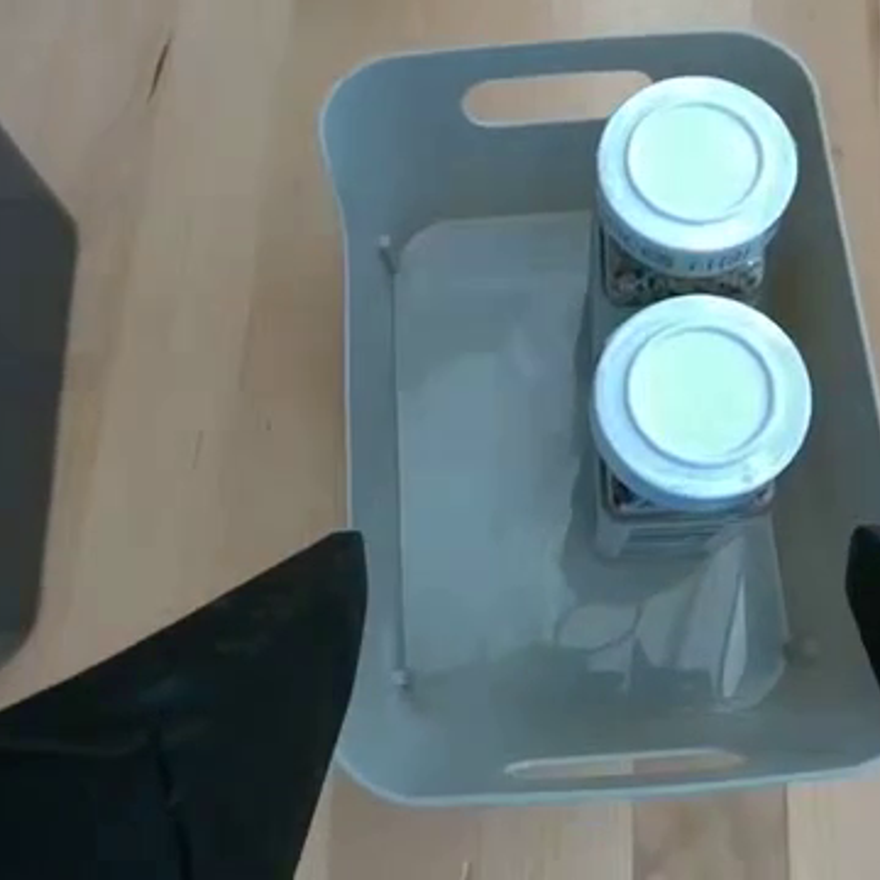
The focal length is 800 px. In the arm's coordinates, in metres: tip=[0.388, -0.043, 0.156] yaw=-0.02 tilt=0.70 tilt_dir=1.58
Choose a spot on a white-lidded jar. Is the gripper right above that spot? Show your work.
White-lidded jar: pixel (700, 155)
Spot straight below the gripper: (570, 659)
Gap right in the picture ≈ 0.027 m
Gap up in the picture ≈ 0.101 m
Picture right, in the arm's axes = (cos(yaw), sin(yaw)) = (cos(-0.02), sin(-0.02)) = (1.000, -0.020)
Picture up, in the arm's axes = (-sin(yaw), cos(yaw)) = (0.020, 1.000)
Move = gap right * picture right + gap up * picture up = 0.027 * (1.000, -0.020) + 0.101 * (0.020, 1.000) = (0.029, 0.100) m
Goal = tip + move = (0.388, -0.043) + (0.029, 0.100) = (0.417, 0.057) m
Length of the move = sqrt(0.029^2 + 0.100^2) = 0.104 m
Lined up (within 0.02 m)? 0.104 >= 0.02, so no
